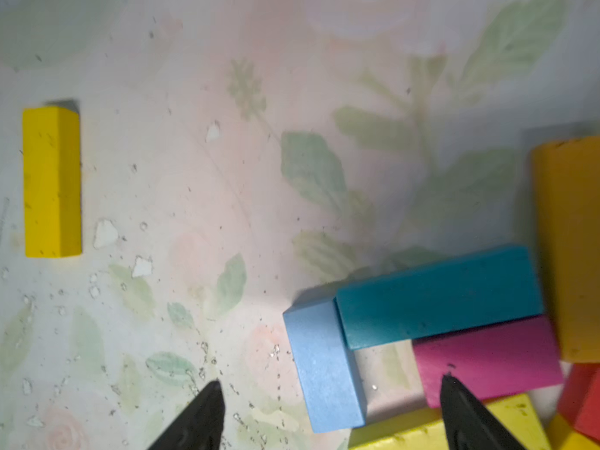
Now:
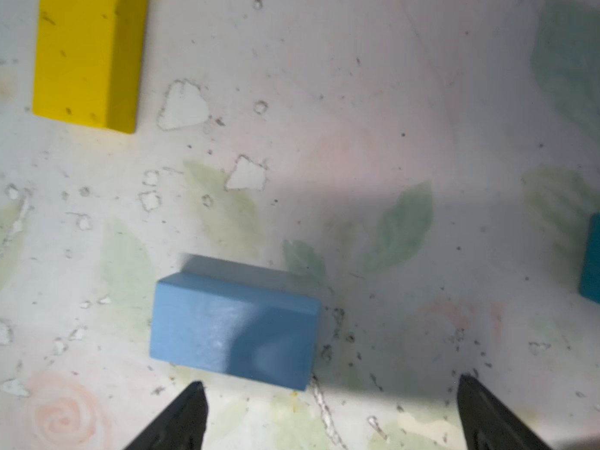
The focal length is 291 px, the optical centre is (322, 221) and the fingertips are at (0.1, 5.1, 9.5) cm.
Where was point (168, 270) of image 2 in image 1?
[108, 332]
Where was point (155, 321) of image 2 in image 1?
[105, 366]
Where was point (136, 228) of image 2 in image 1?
[89, 309]
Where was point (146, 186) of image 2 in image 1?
[91, 283]
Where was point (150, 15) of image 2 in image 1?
[82, 186]
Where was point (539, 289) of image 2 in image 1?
[317, 310]
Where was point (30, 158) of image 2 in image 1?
[32, 277]
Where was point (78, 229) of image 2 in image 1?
[59, 315]
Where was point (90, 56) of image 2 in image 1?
[49, 221]
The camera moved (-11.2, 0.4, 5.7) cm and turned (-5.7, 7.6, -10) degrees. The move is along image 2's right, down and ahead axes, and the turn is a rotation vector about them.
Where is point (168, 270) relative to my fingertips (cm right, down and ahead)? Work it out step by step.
In image 1: (108, 332)
Lens distortion: small
Corrected for the turn = (108, 332) rotated by (5.7, -7.6, 10) degrees = (33, 266)
Disparity in x = 33 − 168 = -135 px
Pixels from centre = 33 − 322 = -289 px
Depth = (focal length × move right − pixels from centre × move ahead) ÷ disparity = (291 × (-11.2) − (-289) × 5.7) ÷ (-135) = (-3259.2 − (-1647.3)) ÷ (-135) = -1611.9 ÷ (-135) = 11.9 cm
Right of the camera ≈ -6.3 cm
Down from the camera ≈ 1.8 cm
Offset = (right, down, depth) − fingertips = (-6.3, 1.8, 11.9) − (0.1, 5.1, 9.5) = (-6.4, -3.3, 2.4) cm
Is that point where the fingertips would close? no
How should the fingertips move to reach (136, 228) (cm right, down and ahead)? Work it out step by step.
In image 1: (89, 309)
Lens distortion: small
Corrected for the turn = (89, 309) rotated by (5.7, -7.6, 10) degrees = (12, 238)
Disparity in x = 12 − 136 = -124 px
Pixels from centre = 12 − 322 = -310 px
Depth = (focal length × move right − pixels from centre × move ahead) ÷ disparity = (291 × (-11.2) − (-310) × 5.7) ÷ (-124) = (-3259.2 − (-1767)) ÷ (-124) = -1492.2 ÷ (-124) = 12.0 cm
Right of the camera = (x − centre x) × depth ÷ focal length = (136 − 322) × 12.0 ÷ 291 = -7.7 cm
Down from the camera = (y − centre y) × depth ÷ focal length = (228 − 221) × 12.0 ÷ 291 = 0.3 cm
Offset = (right, down, depth) − fingertips = (-7.7, 0.3, 12.0) − (0.1, 5.1, 9.5) = (-7.8, -4.8, 2.5) cm
Is that point where the fingertips would close? no
